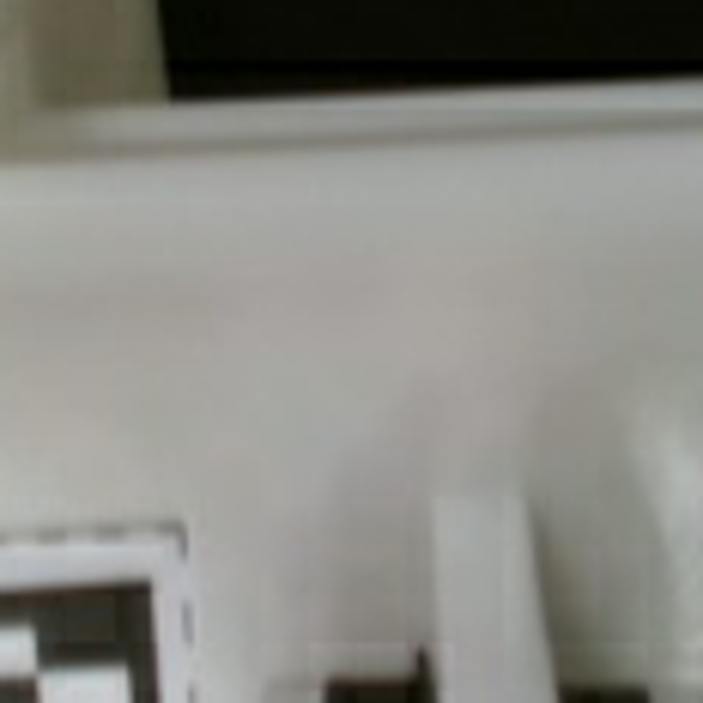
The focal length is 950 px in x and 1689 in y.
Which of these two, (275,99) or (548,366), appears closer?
(548,366)

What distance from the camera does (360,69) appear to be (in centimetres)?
12.8

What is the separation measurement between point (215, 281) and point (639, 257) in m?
0.044

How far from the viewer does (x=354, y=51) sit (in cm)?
12.7

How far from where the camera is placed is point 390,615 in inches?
4.28

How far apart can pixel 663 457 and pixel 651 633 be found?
0.013m

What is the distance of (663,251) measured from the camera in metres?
0.097

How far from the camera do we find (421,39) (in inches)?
4.97

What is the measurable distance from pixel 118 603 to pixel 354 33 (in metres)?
0.050

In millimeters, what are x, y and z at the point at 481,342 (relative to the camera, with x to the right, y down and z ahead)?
(14, -1, 100)

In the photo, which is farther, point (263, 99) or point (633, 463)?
point (263, 99)

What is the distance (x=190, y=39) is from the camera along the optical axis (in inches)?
4.99

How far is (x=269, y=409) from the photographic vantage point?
10.3 cm

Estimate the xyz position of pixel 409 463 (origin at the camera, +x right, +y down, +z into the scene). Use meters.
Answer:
(0.006, 0.007, 0.104)

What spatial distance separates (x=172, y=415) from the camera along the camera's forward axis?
0.103 metres

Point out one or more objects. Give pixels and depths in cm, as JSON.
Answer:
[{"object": "shell", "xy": [457, 306], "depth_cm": 9.9}]
